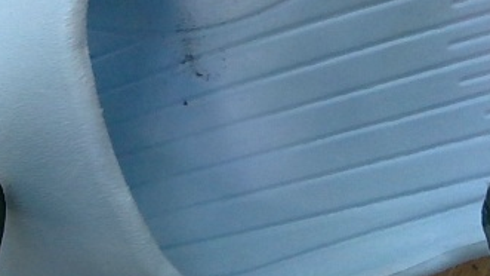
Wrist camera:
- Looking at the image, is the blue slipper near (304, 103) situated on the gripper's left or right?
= right
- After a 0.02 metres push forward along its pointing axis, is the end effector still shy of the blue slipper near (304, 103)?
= Yep.
